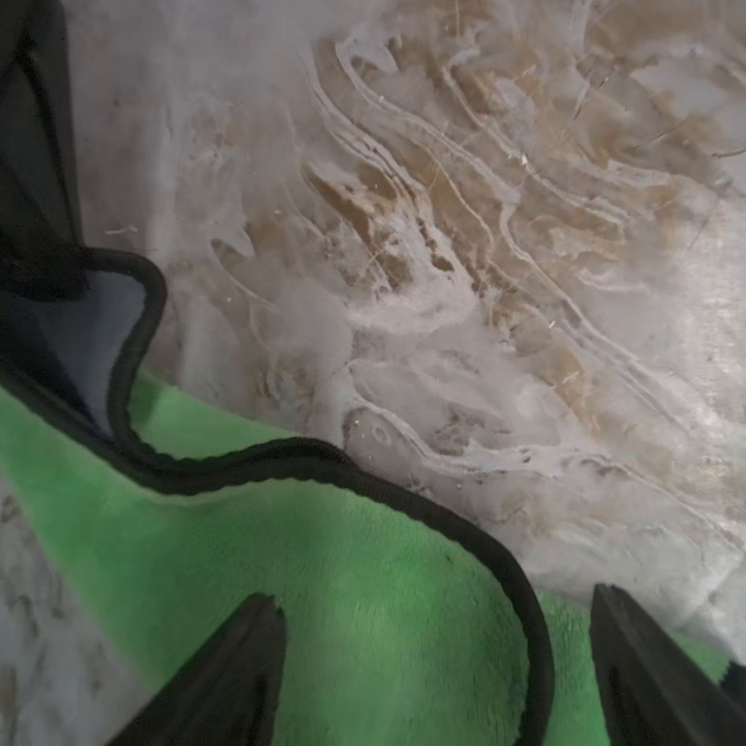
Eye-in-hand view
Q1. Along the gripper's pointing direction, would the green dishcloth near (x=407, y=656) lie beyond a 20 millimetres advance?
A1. Yes

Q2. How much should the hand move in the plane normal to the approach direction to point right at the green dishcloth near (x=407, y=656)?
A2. 0.4 inches left, 2.6 inches down

